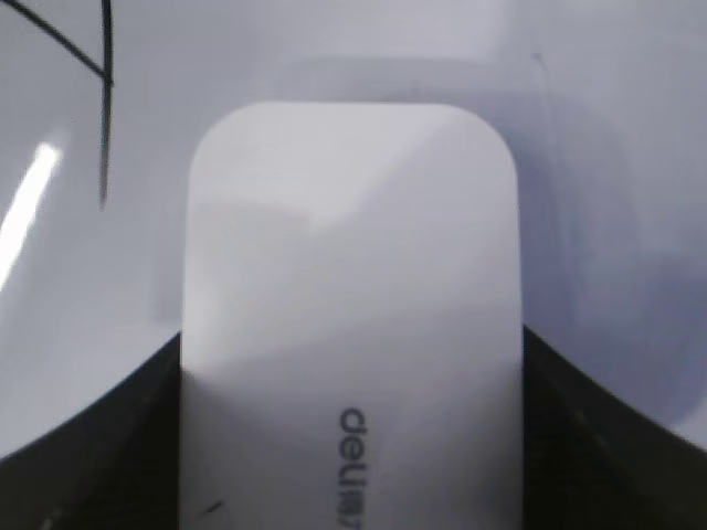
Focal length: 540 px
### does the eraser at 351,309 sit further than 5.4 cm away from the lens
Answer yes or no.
Yes.

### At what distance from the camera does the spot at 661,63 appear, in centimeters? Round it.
13 cm, roughly.

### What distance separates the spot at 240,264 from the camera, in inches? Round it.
I'd say 4 in.

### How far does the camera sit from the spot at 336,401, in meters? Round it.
Estimated at 0.09 m.

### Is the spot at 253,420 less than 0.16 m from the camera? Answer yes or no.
Yes.

